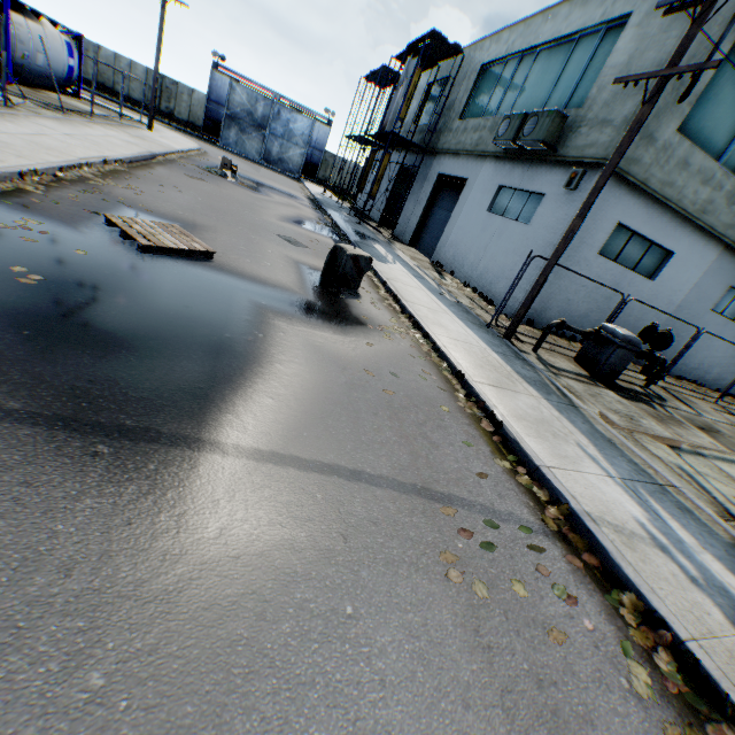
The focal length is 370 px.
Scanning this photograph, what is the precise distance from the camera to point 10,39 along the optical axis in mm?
14258

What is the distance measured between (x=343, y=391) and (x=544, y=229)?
10.4 meters

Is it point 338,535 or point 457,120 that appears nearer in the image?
point 338,535

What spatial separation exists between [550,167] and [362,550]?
13.6 meters

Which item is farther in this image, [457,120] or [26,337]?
[457,120]

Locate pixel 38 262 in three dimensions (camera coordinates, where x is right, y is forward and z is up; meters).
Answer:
(-3.95, 4.41, 1.26)

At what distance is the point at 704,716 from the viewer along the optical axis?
102 inches

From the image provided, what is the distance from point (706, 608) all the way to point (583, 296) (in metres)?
11.1

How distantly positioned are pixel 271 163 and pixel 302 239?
3239 centimetres

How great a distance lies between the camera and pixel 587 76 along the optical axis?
11516 millimetres

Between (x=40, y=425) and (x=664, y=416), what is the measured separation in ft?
38.3

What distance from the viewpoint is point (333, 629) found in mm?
2154

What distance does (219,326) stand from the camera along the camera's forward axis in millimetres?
4766

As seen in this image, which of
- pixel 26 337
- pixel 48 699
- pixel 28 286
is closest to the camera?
pixel 48 699

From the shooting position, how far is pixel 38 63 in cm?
1628

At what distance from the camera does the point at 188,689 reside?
1696 millimetres

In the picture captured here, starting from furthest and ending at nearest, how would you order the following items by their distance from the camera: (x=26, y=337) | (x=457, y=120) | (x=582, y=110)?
(x=457, y=120), (x=582, y=110), (x=26, y=337)

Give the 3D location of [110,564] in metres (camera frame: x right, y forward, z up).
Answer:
(-1.40, 2.01, -1.08)

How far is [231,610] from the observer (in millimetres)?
2037

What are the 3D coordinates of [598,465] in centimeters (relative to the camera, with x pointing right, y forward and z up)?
(320, 508, -136)

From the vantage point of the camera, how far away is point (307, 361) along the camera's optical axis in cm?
487

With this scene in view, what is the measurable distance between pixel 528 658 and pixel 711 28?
46.2ft

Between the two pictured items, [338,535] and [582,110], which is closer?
[338,535]
